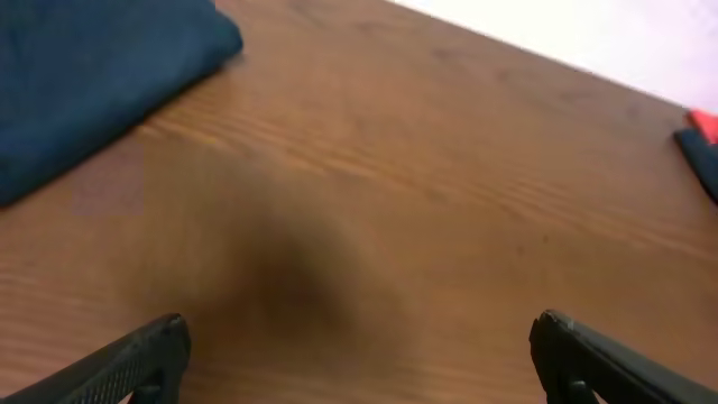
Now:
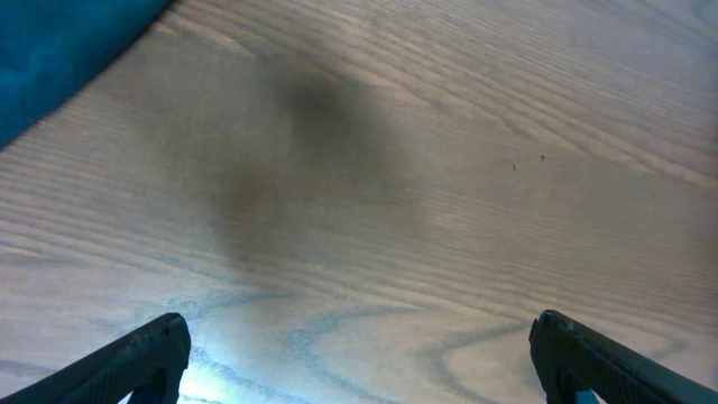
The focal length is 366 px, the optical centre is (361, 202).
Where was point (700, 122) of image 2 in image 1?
[681, 203]
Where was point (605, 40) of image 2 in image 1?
[570, 137]
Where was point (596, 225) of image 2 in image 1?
[625, 309]
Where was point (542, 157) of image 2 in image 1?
[546, 240]
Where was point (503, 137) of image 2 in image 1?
[502, 222]
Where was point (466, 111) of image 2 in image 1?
[459, 199]
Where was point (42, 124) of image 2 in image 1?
out of view
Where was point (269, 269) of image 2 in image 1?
[254, 390]
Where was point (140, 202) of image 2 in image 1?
[92, 309]
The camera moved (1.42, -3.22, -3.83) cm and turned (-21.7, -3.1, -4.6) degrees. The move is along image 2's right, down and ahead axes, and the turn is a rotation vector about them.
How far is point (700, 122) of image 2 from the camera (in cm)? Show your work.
In image 1: (681, 203)
Lens distortion: small
Without the rotation = (681, 203) rotated by (21.7, 3.1, 4.6) degrees = (744, 85)
Shift in x = 744 - 700 = 44 px
Pixels from centre = 744 - 361 = 383 px
Depth = (focal length * move right - pixels from centre * move ahead) / shift = (366 * 1.42 - 383 * (-3.83)) / 44 = (519.72 - (-1466.89)) / 44 = 1986.61 / 44 = 45.2 cm
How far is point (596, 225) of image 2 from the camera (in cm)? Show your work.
In image 1: (625, 309)
Lens distortion: small
Without the rotation = (625, 309) rotated by (21.7, 3.1, 4.6) degrees = (639, 190)
Shift in x = 639 - 596 = 43 px
Pixels from centre = 639 - 361 = 278 px
Depth = (focal length * move right - pixels from centre * move ahead) / shift = (366 * 1.42 - 278 * (-3.83)) / 43 = (519.72 - (-1064.74)) / 43 = 1584.46 / 43 = 36.8 cm
